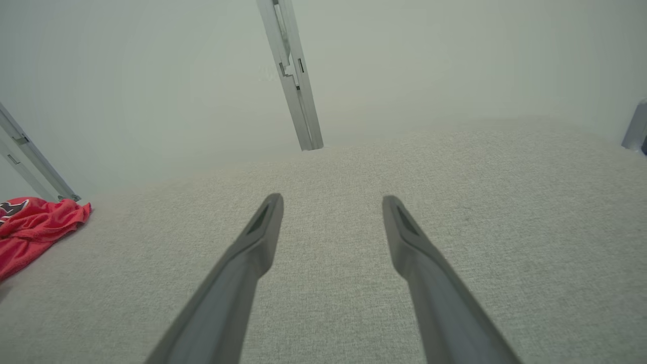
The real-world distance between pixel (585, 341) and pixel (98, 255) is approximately 50.9 centimeters.
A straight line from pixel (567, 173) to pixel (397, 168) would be 19.7 centimeters long.
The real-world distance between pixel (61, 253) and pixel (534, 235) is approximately 60.4 centimeters.
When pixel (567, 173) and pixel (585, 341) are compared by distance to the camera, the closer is pixel (585, 341).
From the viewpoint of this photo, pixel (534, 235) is 22.2 centimeters away.
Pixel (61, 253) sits 35.7 centimeters from the camera.
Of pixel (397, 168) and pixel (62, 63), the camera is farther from pixel (62, 63).
